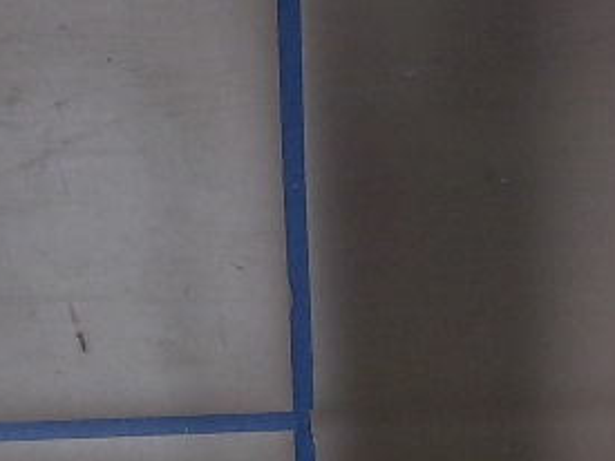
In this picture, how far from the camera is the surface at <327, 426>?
The range from the camera to the surface at <327, 426> is 50.6 centimeters.

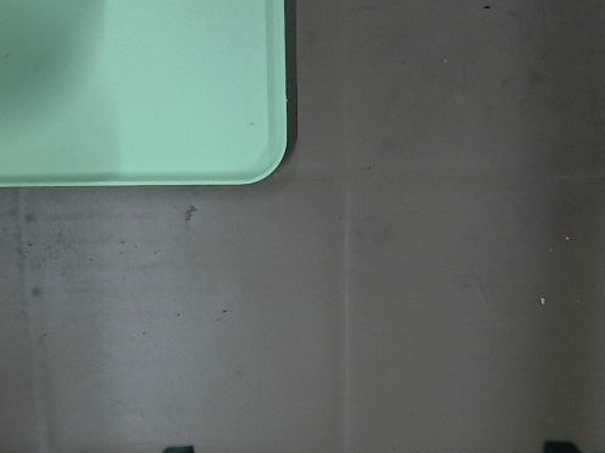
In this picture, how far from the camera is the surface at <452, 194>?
The range from the camera to the surface at <452, 194> is 43.2 centimeters.

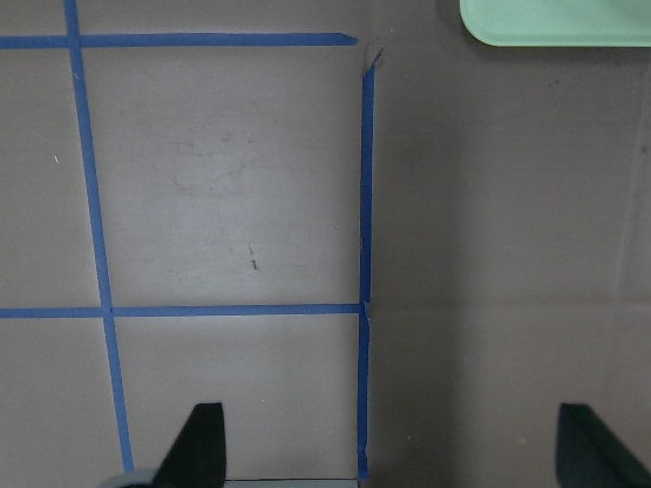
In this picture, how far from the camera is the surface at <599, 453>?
The range from the camera to the surface at <599, 453> is 11.4 centimeters.

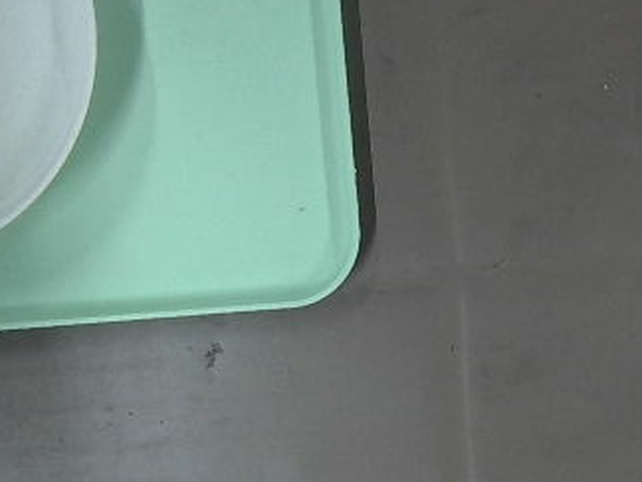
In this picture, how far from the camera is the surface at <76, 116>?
The range from the camera to the surface at <76, 116> is 44.0 centimeters.

